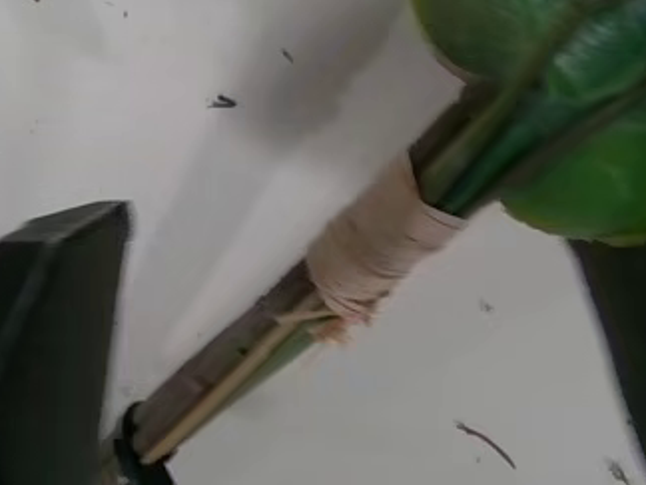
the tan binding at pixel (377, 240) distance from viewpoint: 4.1 inches
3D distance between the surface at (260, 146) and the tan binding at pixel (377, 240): 1.7 inches
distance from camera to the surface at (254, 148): 5.4 inches
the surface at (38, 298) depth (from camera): 3.0 inches
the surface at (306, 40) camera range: 4.9 inches
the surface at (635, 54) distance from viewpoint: 2.9 inches
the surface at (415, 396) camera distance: 6.2 inches
